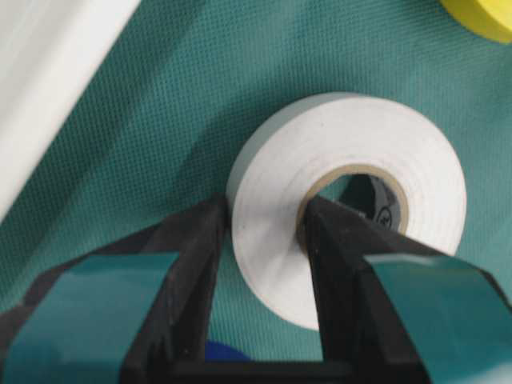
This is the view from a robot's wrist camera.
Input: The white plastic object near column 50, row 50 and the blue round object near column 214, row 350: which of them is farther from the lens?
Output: the blue round object
